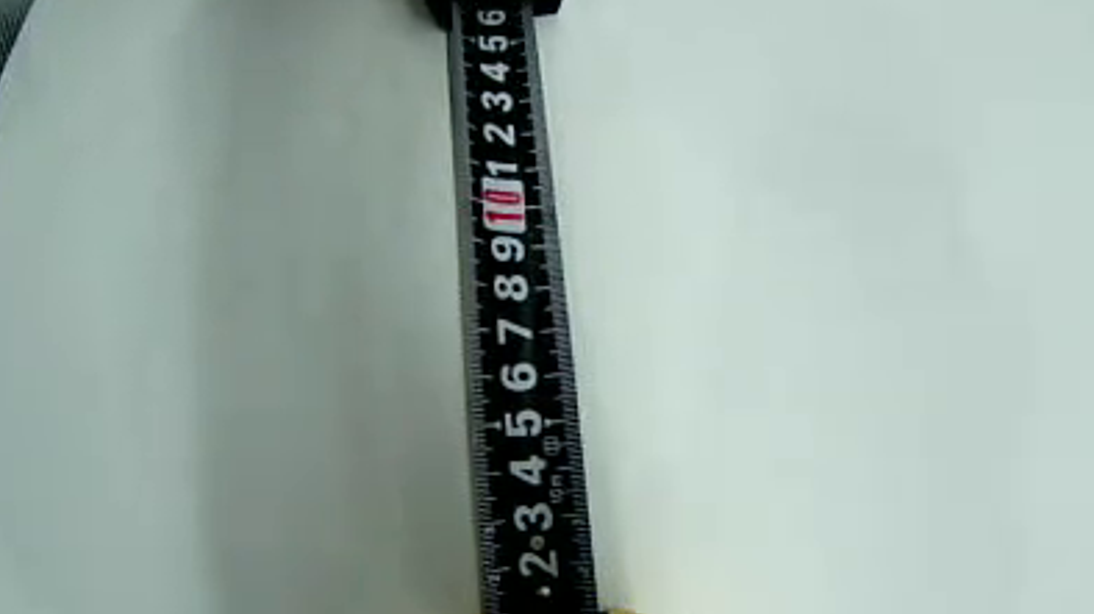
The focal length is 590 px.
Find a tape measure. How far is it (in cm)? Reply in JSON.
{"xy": [531, 507], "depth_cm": 11.6}
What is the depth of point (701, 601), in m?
0.124
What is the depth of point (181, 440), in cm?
13.7
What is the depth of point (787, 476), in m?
0.128
